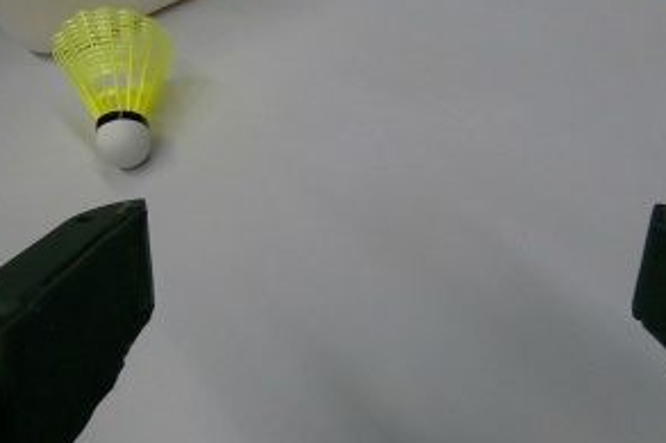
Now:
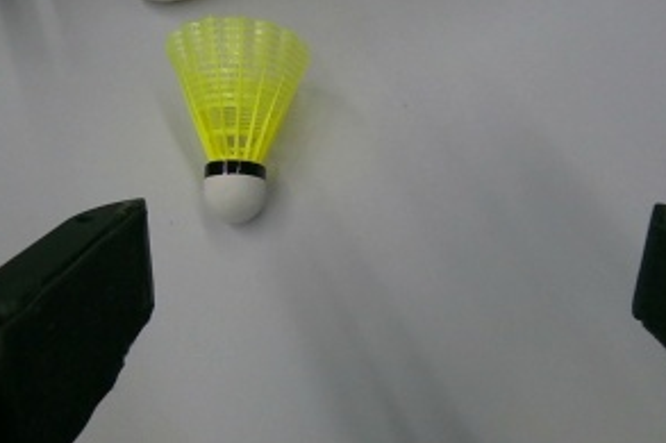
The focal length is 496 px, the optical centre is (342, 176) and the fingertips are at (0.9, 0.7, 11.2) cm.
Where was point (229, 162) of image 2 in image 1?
[112, 113]
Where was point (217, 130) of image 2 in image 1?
[100, 94]
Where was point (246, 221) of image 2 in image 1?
[136, 165]
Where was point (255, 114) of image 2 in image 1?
[130, 77]
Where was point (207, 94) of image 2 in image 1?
[88, 68]
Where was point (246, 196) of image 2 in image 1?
[132, 138]
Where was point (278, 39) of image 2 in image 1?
[140, 22]
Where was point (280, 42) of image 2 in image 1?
[142, 24]
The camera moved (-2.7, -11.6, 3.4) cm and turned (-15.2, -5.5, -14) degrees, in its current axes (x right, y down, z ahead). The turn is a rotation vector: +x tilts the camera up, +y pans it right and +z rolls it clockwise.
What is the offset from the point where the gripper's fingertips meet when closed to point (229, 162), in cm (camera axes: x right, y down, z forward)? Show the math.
In image 1: (112, 113)
Lens distortion: small
Corrected for the turn = (112, 113) rotated by (15.2, 5.5, 14) degrees = (190, -75)
Shift in y = -75 - 162 = -237 px
Pixels from centre = -75 - 176 = -251 px
Depth = (focal length · move down - pixels from centre · move ahead) / shift = (496 · (-11.6) - (-251) · 3.4) / (-237) = (-5753.6 - (-853.4)) / (-237) = -4900.2 / (-237) = 20.7 cm
Right of the camera = (x - centre x) · depth / focal length = (229 - 342) · 20.7 / 496 = -4.7 cm
Down from the camera = (y - centre y) · depth / focal length = (162 - 176) · 20.7 / 496 = -0.6 cm
Offset = (right, down, depth) - fingertips = (-4.7, -0.6, 20.7) - (0.9, 0.7, 11.2) = (-5.6, -1.3, 9.5) cm
Between the fingers? no
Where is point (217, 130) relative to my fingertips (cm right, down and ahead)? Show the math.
In image 1: (100, 94)
Lens distortion: small
Corrected for the turn = (100, 94) rotated by (15.2, 5.5, 14) degrees = (180, -99)
Shift in y = -99 - 130 = -229 px
Pixels from centre = -99 - 176 = -275 px
Depth = (focal length · move down - pixels from centre · move ahead) / shift = (496 · (-11.6) - (-275) · 3.4) / (-229) = (-5753.6 - (-935)) / (-229) = -4818.6 / (-229) = 21.0 cm
Right of the camera = (x - centre x) · depth / focal length = (217 - 342) · 21.0 / 496 = -5.3 cm
Down from the camera = (y - centre y) · depth / focal length = (130 - 176) · 21.0 / 496 = -1.9 cm
Offset = (right, down, depth) - fingertips = (-5.3, -1.9, 21.0) - (0.9, 0.7, 11.2) = (-6.2, -2.6, 9.8) cm
Between the fingers? no
